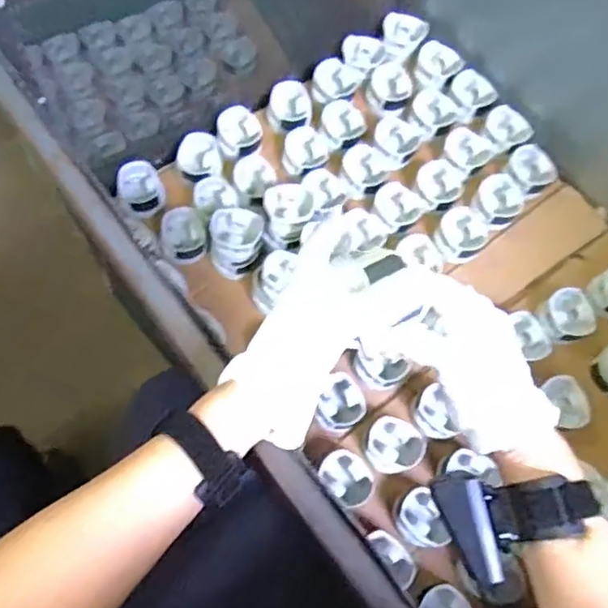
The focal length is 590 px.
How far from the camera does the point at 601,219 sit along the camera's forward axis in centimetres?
102.1

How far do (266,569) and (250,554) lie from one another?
0.021 m

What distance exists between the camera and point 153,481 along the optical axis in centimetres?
32.9

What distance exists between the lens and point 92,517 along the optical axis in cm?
30.9

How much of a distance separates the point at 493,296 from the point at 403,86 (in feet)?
1.299

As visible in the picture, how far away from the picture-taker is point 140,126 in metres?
1.234

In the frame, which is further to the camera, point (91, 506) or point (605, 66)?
point (605, 66)

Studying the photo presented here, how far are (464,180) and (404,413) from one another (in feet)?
1.309

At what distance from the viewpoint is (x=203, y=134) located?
95.9 centimetres

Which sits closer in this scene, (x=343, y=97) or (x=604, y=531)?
(x=604, y=531)

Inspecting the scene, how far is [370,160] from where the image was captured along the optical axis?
3.259 ft

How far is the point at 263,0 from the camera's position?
125.7 centimetres

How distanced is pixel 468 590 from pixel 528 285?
47.2 centimetres

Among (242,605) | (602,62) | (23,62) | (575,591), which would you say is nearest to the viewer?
(575,591)

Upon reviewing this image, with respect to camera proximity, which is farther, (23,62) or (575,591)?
(23,62)

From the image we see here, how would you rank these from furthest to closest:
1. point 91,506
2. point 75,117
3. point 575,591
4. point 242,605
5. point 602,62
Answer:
point 75,117
point 602,62
point 242,605
point 575,591
point 91,506

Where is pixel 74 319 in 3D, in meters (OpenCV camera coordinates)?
(-0.418, 0.029, 1.048)

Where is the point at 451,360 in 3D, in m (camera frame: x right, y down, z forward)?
(0.103, 0.040, 0.423)

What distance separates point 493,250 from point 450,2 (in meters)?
0.432

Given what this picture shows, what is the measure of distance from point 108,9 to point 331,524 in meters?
1.179

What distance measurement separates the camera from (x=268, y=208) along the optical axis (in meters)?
0.892

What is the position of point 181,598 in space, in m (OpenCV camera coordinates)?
(-0.099, 0.238, 0.465)

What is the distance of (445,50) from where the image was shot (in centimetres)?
107.1
